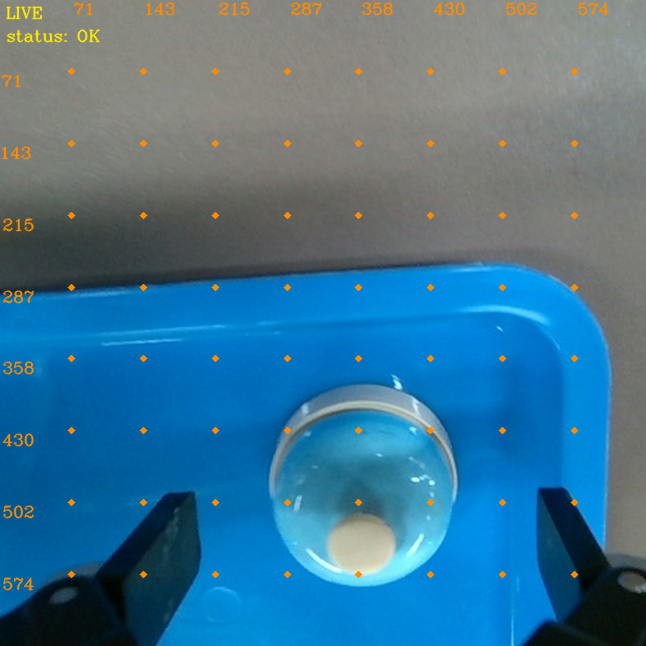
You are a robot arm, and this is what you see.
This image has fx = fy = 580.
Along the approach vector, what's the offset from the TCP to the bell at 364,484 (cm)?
1.0 cm
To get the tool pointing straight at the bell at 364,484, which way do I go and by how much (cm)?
0.1 cm to the left, 0.0 cm up
